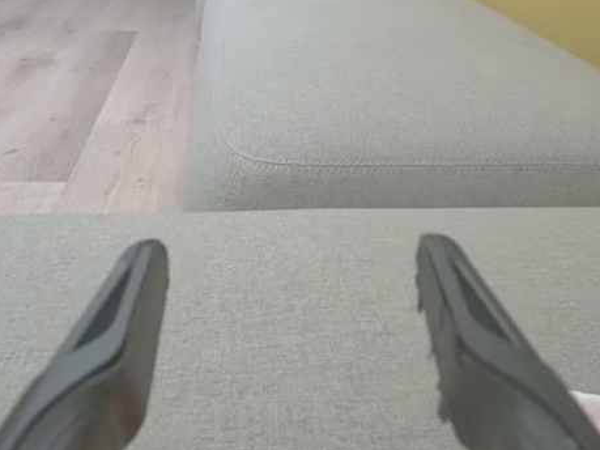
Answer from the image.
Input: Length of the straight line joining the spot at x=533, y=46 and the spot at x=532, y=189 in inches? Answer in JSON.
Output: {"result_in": 15.8}
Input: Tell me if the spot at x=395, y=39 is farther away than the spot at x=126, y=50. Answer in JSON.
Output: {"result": false}
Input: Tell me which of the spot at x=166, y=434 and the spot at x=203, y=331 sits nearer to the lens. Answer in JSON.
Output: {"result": "spot at x=166, y=434"}
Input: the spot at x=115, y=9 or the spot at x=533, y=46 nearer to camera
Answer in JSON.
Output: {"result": "spot at x=533, y=46"}
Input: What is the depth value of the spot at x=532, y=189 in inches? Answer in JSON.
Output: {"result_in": 24.3}
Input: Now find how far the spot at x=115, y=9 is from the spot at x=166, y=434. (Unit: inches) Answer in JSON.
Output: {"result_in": 104.6}
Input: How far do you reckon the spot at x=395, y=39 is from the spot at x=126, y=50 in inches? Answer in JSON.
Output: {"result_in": 56.5}
